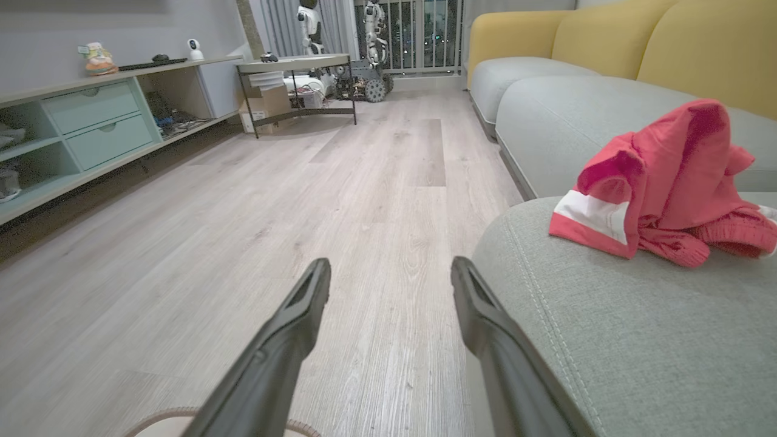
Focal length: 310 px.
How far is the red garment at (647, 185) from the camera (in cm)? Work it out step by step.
Physical span ≈ 12.8 cm
Endpoints: (629, 132), (675, 262)
Span in the image = √((675 - 629)² + (262 - 132)²) = 138 px
Depth = focal length × physical span / span in the image = 310 × 12.8 / 138 = 28.8 cm
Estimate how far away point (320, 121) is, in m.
2.50
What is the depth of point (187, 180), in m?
1.58
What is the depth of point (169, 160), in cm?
191.5
